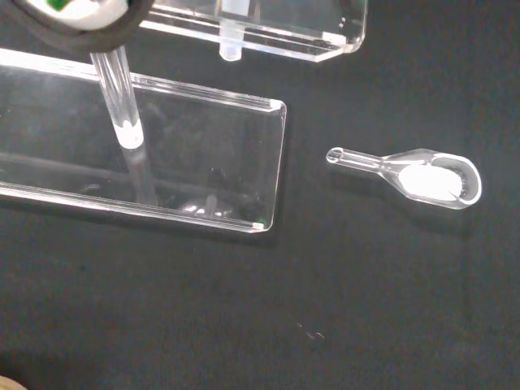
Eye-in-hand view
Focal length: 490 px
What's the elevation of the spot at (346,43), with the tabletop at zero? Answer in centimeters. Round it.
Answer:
19 cm
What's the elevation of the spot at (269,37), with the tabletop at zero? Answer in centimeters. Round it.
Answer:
18 cm
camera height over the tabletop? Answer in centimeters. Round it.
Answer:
31 cm
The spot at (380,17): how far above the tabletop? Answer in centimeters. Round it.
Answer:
0 cm
